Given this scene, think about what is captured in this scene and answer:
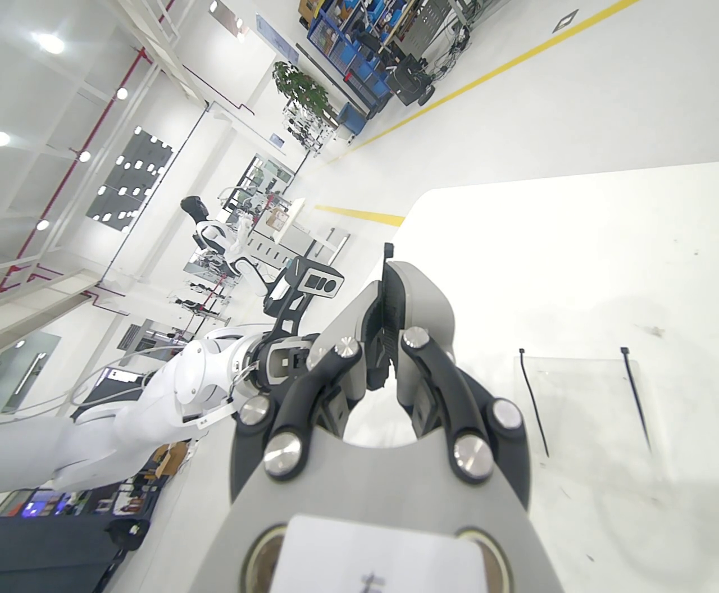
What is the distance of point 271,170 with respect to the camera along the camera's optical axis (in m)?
5.920

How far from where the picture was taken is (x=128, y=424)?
322 mm

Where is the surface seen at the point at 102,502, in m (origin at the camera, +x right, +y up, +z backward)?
(-3.490, -2.816, -3.091)

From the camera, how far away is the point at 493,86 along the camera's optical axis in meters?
2.101

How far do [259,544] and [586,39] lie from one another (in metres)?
2.469

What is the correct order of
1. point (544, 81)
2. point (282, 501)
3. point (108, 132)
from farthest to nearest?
point (108, 132) > point (544, 81) > point (282, 501)

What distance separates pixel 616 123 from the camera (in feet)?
3.683

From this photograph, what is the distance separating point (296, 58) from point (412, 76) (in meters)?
2.600

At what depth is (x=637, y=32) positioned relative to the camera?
1.257 metres

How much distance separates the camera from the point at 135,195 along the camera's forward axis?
521.0 cm

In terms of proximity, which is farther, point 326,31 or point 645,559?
point 326,31

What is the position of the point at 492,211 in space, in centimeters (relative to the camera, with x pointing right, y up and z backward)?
(19.7, 11.7, -44.0)

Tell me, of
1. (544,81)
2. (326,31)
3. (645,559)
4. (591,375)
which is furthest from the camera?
(326,31)

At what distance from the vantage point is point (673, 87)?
100.2 centimetres

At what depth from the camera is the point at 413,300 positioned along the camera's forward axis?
0.101m

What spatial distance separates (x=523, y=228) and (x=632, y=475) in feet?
0.960

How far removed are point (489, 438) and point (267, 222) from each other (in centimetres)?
323.4

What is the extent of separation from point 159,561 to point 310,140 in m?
6.914

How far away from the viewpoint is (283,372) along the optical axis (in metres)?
0.240

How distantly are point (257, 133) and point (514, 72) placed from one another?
230.18 inches

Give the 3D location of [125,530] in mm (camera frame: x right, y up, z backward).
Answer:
(-3232, -3205, -3118)

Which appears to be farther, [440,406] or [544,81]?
[544,81]
